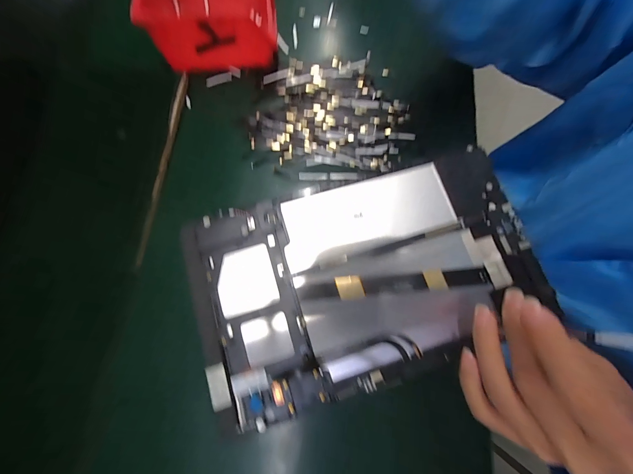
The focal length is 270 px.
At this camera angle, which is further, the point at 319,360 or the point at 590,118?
the point at 590,118

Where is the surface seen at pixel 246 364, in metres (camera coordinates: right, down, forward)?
(-0.047, 0.085, 0.182)

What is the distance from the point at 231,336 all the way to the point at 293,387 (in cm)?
5.4

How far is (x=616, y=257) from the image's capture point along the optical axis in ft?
0.713

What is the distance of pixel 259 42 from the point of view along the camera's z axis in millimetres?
302

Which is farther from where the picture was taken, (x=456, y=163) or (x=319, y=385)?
(x=456, y=163)

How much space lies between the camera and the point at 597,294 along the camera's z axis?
231 millimetres

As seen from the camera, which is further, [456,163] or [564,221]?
[564,221]

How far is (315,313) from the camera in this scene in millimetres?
196

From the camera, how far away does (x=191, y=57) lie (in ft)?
1.042

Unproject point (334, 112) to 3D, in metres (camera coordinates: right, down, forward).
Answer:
(0.022, -0.151, 0.328)

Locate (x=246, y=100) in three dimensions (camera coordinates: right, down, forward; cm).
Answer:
(-8.5, -16.8, 33.2)

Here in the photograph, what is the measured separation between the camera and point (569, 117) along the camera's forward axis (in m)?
0.294

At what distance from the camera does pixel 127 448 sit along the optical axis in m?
0.510

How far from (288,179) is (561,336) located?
25.7 cm

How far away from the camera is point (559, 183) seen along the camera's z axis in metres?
0.283

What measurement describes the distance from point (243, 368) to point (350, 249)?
109 mm

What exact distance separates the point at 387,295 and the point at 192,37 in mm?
337

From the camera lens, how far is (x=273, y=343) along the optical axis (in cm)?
18.7

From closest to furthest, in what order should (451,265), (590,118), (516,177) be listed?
(451,265) < (590,118) < (516,177)

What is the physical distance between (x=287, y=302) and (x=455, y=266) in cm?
12.8

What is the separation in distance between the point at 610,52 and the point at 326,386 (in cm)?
36.7

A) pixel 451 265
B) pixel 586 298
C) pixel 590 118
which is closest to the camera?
pixel 451 265
